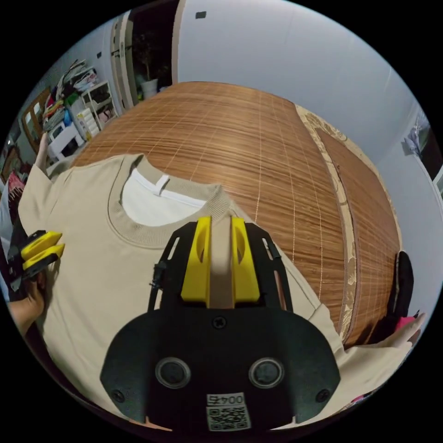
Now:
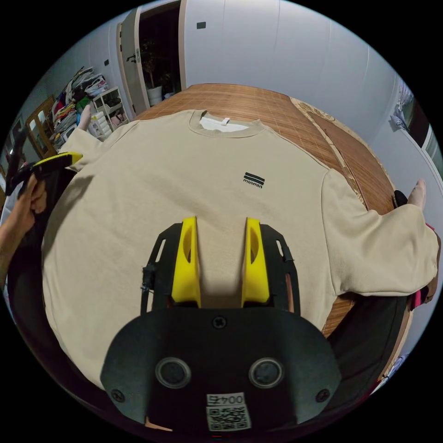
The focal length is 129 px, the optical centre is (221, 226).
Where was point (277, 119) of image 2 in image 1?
[266, 158]
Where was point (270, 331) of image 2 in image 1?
on the gripper
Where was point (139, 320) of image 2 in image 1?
on the gripper
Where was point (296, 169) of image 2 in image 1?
hidden
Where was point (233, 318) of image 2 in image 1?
on the gripper
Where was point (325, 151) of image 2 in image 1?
[330, 235]
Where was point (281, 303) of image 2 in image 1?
on the gripper
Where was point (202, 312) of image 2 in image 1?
on the gripper
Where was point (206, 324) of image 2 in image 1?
on the gripper
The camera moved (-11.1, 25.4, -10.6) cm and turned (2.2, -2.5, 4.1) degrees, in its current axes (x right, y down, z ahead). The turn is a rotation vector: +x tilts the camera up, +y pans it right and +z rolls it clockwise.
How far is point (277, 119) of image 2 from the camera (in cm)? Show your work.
In image 1: (266, 158)
Lens distortion: too large to triangulate
Depth: about 37.1 cm
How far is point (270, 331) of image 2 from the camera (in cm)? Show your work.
In image 1: it moves with the camera, so can't triangulate
Depth: about 4.1 cm
